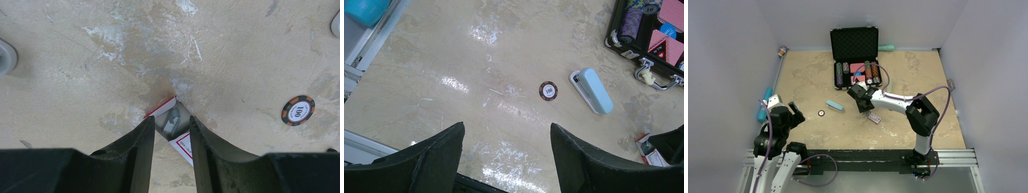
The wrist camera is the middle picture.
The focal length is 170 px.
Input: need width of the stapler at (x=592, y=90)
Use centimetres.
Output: 4.8 cm
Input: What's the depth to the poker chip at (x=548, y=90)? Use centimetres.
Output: 35.0 cm
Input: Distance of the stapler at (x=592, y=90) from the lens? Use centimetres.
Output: 32.6 cm
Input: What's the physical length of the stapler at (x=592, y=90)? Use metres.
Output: 0.103 m
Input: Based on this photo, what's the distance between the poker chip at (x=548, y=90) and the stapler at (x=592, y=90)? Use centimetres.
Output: 8.3 cm
